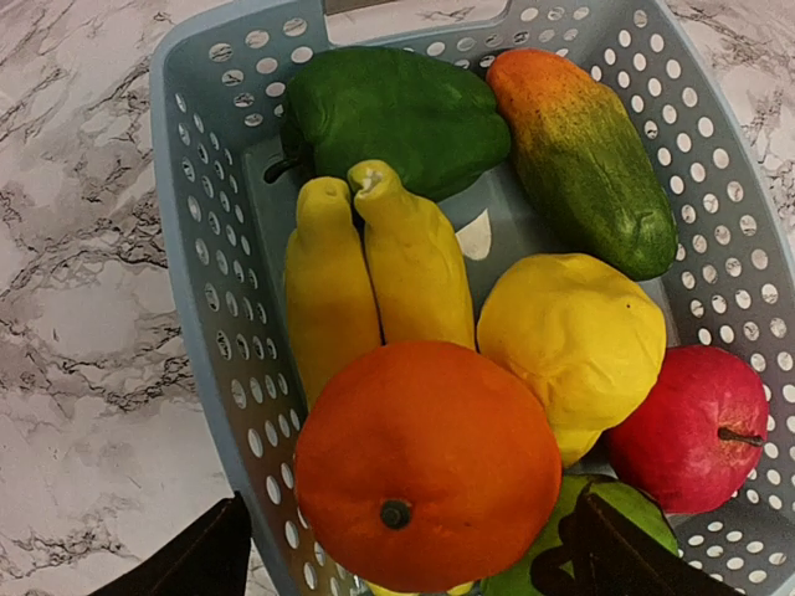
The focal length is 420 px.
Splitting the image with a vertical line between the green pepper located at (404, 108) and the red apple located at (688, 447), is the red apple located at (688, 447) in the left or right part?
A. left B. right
B
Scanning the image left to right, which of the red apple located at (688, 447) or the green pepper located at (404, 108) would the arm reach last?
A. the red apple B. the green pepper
A
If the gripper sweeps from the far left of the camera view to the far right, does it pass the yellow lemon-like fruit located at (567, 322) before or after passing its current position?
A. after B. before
A
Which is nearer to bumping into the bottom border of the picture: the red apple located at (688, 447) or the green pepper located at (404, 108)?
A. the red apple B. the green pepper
A
